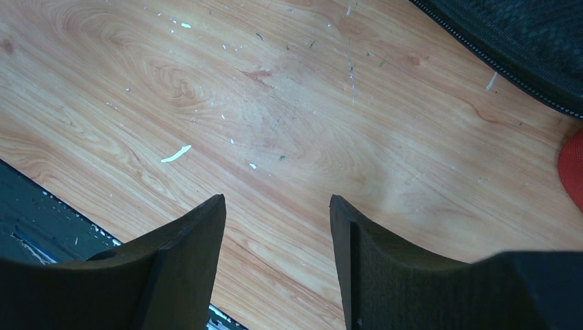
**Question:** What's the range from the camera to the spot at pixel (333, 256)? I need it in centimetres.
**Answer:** I'd say 23.6 cm.

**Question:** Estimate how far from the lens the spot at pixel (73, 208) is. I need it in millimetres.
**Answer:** Its depth is about 299 mm.

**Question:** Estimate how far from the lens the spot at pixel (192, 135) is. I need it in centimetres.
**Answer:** Its depth is about 25.1 cm.

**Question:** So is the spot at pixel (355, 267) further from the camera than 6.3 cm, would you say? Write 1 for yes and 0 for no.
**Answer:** 1

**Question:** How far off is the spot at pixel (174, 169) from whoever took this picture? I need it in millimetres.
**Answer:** Roughly 261 mm.

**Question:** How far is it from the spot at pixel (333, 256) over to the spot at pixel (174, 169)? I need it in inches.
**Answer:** About 6.1 in apart.

